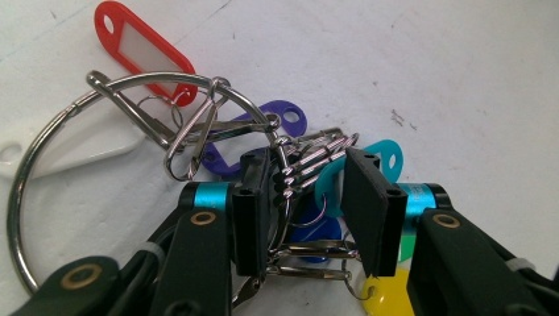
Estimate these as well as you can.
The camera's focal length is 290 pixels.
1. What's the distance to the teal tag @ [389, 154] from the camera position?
11.8 cm
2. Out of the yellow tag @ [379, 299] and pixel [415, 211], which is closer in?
pixel [415, 211]
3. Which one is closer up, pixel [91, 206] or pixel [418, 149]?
pixel [91, 206]
